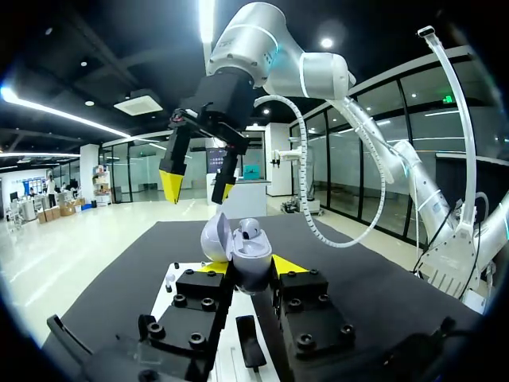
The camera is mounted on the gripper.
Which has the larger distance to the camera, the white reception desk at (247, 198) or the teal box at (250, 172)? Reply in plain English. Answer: It would be the teal box.
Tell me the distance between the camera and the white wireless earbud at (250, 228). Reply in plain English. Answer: Estimated at 0.113 meters.
